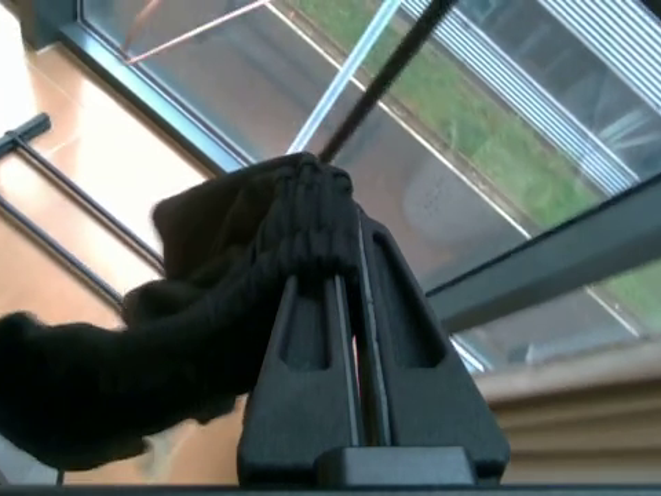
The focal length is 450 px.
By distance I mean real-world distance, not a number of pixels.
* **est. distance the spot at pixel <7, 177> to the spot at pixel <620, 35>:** 1.5 m.
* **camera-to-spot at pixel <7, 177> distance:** 1.2 m.
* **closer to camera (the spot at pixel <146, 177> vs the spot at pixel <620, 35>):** The spot at pixel <620, 35>.
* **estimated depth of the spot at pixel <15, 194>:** 1.2 m.
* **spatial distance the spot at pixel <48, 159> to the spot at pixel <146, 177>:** 0.3 m.
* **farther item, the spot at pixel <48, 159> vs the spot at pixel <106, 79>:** The spot at pixel <106, 79>.
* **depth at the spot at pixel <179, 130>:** 1.5 m.
